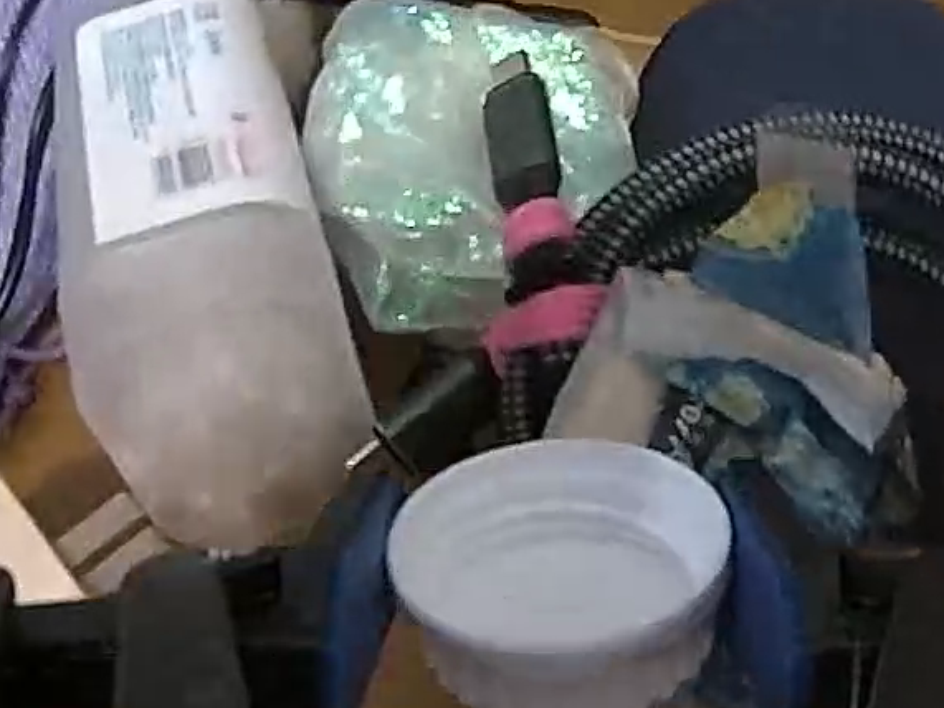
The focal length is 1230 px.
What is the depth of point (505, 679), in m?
0.109
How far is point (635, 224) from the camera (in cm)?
19.3
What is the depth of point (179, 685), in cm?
7.4
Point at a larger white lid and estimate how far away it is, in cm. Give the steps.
Location: (561, 576)
Edges: (392, 584), (728, 584)
Span in pixels = 728 - 392 = 336 px
Real span ~ 3.2 cm
Depth = focal length * real span / span in pixels = 1230 * 3.2 / 336 = 11.7 cm
